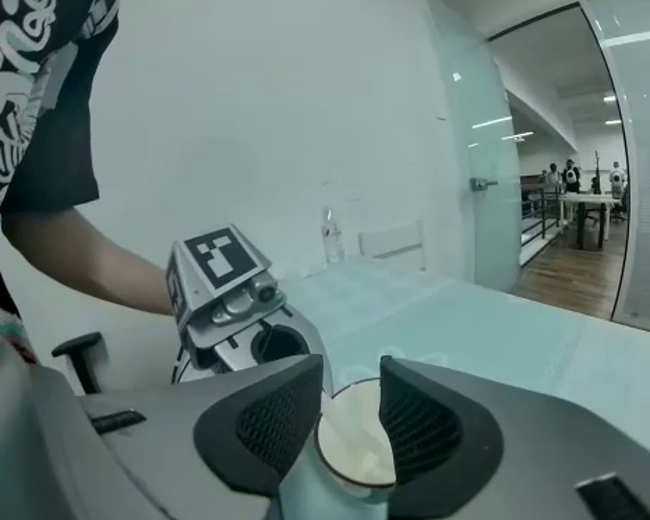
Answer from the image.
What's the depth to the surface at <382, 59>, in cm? 72.0 cm.
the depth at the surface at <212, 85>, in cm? 54.4 cm.
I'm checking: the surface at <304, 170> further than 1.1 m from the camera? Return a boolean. False
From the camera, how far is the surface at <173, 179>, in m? 0.570 m.
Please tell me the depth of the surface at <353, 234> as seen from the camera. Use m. 0.817 m.
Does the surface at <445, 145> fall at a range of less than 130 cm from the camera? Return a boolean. True
